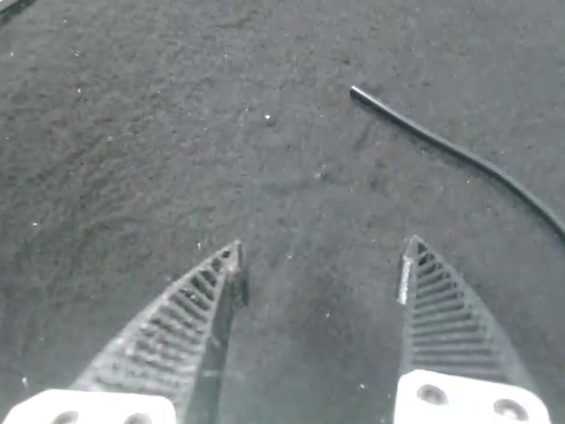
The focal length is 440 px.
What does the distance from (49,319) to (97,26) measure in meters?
0.12

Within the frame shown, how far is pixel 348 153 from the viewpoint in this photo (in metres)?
0.17

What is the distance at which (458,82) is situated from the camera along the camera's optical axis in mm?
181

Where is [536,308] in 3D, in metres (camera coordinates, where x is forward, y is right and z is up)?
(0.153, 0.088, -0.033)

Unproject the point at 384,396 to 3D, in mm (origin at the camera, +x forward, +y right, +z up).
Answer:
(144, 33, -59)

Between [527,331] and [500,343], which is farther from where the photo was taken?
[527,331]

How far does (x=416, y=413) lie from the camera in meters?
0.07

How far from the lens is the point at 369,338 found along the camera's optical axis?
15.0 centimetres

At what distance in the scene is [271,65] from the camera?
183 mm

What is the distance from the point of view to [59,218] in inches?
6.39

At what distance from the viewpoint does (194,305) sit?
0.10m

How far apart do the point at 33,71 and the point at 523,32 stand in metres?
0.21

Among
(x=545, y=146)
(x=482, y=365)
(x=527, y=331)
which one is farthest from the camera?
(x=545, y=146)

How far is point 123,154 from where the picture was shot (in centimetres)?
17.0

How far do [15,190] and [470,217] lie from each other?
0.553 ft

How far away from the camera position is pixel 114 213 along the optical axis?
16.3 cm

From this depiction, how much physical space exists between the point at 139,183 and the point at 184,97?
0.130 ft

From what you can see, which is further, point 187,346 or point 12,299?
point 12,299

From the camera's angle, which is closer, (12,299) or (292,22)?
(12,299)

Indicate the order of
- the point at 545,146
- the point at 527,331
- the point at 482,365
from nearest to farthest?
the point at 482,365 → the point at 527,331 → the point at 545,146

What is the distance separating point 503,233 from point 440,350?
87mm

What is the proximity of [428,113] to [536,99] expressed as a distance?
45 millimetres

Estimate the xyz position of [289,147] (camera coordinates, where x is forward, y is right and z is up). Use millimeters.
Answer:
(171, 3, 25)
